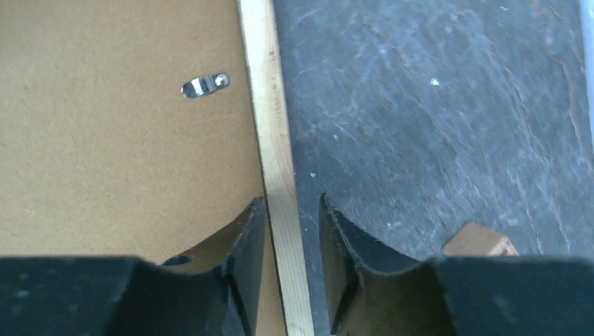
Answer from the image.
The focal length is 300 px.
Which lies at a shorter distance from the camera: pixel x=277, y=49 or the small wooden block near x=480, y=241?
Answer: Pixel x=277, y=49
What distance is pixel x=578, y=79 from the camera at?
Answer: Approximately 8.5in
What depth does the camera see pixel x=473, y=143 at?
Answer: Approximately 8.0in
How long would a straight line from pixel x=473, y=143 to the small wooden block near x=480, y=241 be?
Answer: Approximately 2.6in
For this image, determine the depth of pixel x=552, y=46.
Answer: Approximately 8.1in
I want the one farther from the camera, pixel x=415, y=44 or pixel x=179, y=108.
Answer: Pixel x=415, y=44
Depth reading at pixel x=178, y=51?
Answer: Approximately 5.6in
